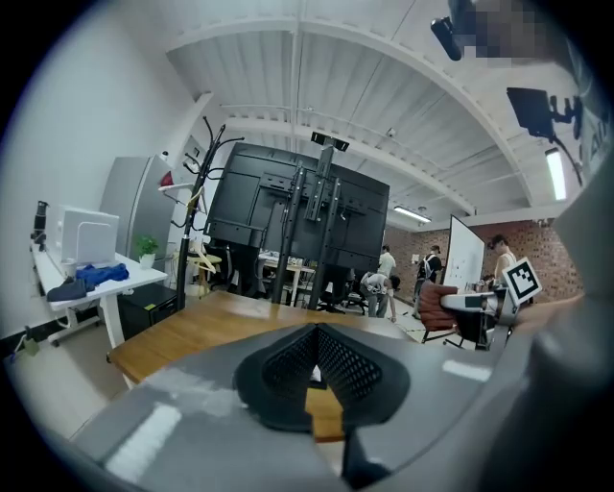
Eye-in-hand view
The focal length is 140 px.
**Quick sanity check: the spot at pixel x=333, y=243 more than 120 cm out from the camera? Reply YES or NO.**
NO

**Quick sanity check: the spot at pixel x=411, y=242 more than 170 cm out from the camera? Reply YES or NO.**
YES

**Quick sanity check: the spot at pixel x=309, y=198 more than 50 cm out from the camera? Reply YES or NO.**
YES

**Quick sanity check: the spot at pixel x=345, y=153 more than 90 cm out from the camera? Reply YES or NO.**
YES

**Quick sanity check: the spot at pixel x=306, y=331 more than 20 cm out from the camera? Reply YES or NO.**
NO

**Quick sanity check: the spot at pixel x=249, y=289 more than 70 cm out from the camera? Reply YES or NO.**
YES

